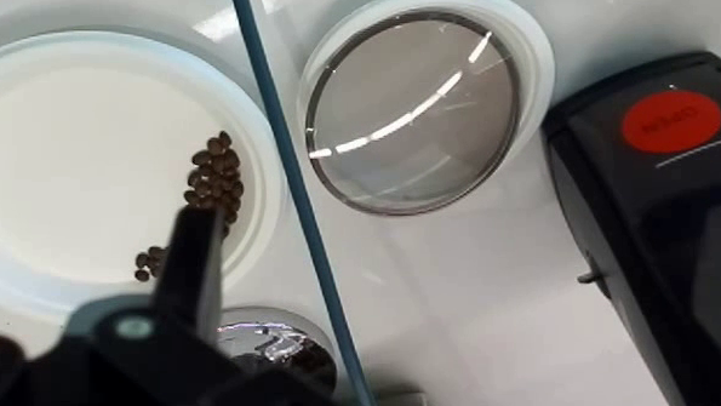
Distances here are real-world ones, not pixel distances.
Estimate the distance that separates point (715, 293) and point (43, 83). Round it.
41 cm
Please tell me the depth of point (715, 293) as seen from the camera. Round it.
16 cm
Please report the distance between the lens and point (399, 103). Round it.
52 cm
